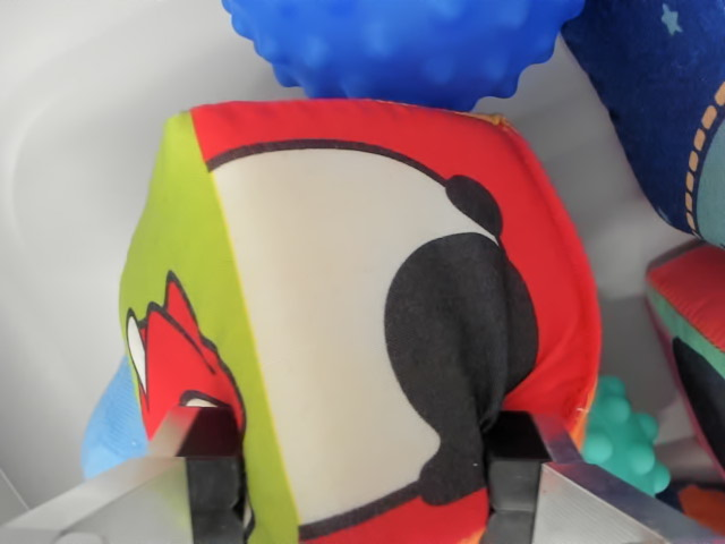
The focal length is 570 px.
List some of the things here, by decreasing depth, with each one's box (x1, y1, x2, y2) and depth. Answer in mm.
- white plastic bin: [0, 0, 692, 507]; 179 mm
- red and green fabric toy: [647, 244, 725, 474]; 171 mm
- dark blue fabric toy: [563, 0, 725, 246]; 127 mm
- blue spiky ball: [223, 0, 585, 111]; 107 mm
- red and green fabric toy: [120, 101, 599, 544]; 97 mm

